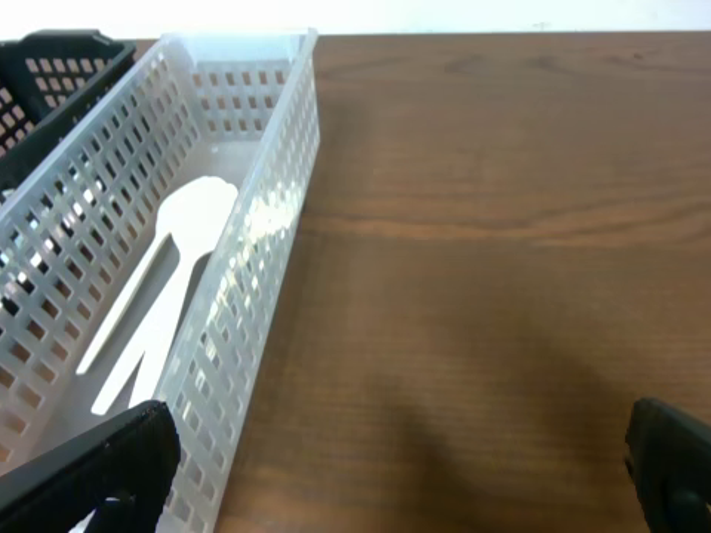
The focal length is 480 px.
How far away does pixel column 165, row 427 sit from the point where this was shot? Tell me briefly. Approximately 3.9 inches.
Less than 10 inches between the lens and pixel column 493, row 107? no
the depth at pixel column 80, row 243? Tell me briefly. Roughly 11.5 inches from the viewpoint.
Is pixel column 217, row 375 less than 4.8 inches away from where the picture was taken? no
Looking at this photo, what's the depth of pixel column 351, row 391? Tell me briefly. Roughly 9.8 inches from the viewpoint.
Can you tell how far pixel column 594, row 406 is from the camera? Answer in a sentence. That's 9.0 inches.
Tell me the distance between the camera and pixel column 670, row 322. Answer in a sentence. Its depth is about 10.0 inches.
